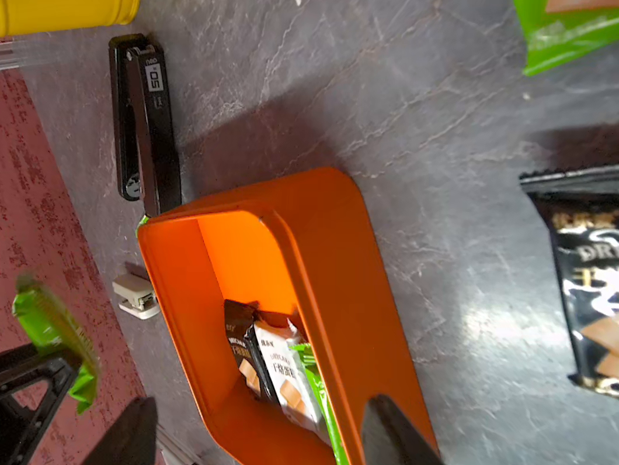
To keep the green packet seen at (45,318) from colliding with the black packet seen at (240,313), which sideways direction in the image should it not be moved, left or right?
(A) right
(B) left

A

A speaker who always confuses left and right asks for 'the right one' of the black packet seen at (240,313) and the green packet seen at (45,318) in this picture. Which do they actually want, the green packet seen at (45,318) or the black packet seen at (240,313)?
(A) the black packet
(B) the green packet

B

